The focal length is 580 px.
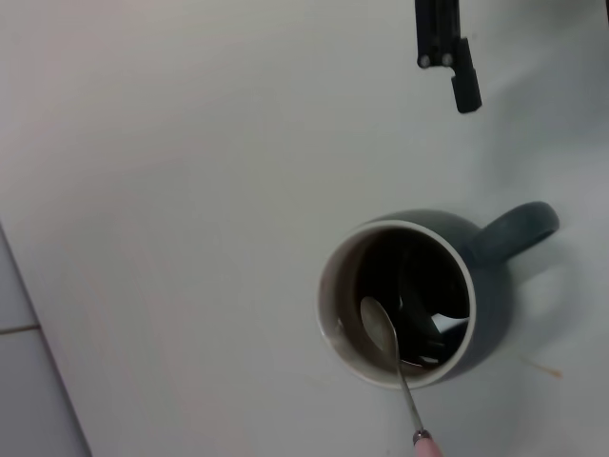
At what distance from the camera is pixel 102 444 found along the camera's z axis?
476 millimetres

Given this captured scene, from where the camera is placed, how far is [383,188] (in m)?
0.37

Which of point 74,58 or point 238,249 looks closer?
point 238,249

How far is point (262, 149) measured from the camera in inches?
16.04

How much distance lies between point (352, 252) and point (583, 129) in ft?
0.47

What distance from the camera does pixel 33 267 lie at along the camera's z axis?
514 mm

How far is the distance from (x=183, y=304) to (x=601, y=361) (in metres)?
0.28

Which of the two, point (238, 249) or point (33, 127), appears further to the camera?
point (33, 127)

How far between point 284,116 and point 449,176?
12.1 centimetres

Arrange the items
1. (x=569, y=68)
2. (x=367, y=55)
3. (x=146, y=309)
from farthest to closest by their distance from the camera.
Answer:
1. (x=146, y=309)
2. (x=367, y=55)
3. (x=569, y=68)

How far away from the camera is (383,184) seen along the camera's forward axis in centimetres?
36.6

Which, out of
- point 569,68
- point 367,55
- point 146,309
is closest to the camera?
point 569,68

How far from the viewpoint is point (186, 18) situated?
0.44 metres

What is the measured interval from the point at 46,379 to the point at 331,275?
32.9cm

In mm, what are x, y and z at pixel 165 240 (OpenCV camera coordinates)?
(-103, 7, 448)

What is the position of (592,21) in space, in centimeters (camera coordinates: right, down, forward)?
(15.8, -11.3, 31.4)

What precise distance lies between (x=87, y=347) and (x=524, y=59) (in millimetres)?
391

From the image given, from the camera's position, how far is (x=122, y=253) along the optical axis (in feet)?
1.53

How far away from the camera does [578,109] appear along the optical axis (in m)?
0.32

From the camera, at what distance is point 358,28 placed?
0.38 meters

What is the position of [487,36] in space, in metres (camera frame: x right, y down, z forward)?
(0.110, -0.113, 0.339)

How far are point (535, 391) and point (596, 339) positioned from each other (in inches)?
1.72

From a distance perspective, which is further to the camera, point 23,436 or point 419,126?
point 23,436
